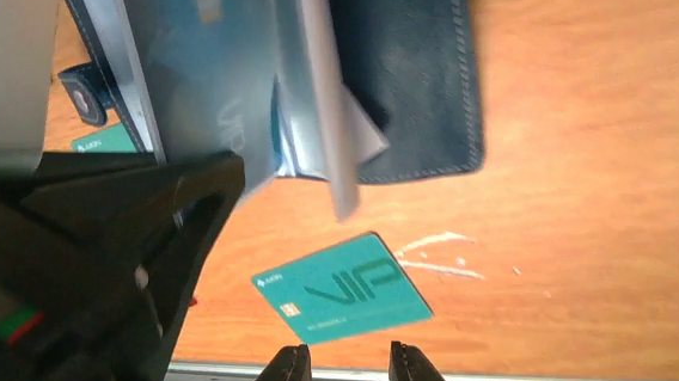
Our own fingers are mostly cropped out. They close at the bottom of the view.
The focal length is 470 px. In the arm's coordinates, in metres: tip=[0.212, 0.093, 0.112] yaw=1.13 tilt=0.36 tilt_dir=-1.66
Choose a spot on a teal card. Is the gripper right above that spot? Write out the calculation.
Teal card: at (348, 289)
Where the gripper would land: (442, 154)
Error right in the picture ≈ -0.038 m
Error up in the picture ≈ -0.082 m
Picture right, in the arm's axes = (cos(yaw), sin(yaw)) = (cos(1.13), sin(1.13)) = (0.427, 0.904)
Picture up, in the arm's axes = (-sin(yaw), cos(yaw)) = (-0.904, 0.427)
Move = error right × picture right + error up × picture up = -0.038 × (0.427, 0.904) + (-0.082) × (-0.904, 0.427) = (0.058, -0.069) m
Target = tip + move = (0.212, 0.093) + (0.058, -0.069) = (0.270, 0.024) m
Distance to move = √(0.058² + (-0.069)²) = 0.090 m
Lined up (within 0.02 m)? 0.090 ≥ 0.02, so no
